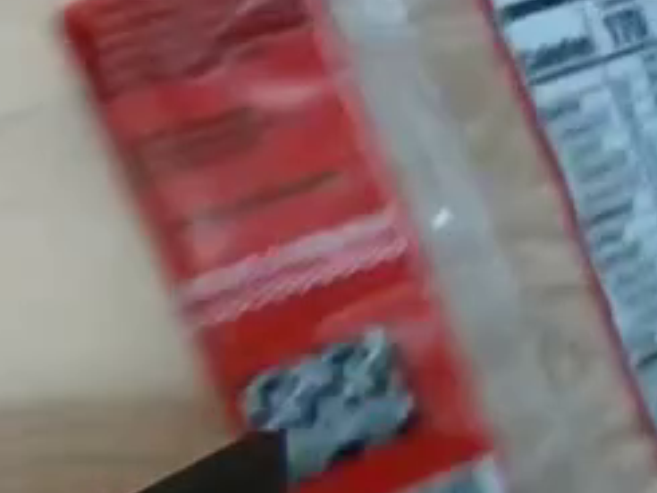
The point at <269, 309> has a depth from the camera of 5.8 in.
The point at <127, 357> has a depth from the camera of 6.3 in.
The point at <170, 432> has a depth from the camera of 6.2 in.
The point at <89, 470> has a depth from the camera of 6.2 in.
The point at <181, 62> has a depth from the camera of 5.9 in.
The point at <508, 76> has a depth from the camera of 6.1 in.
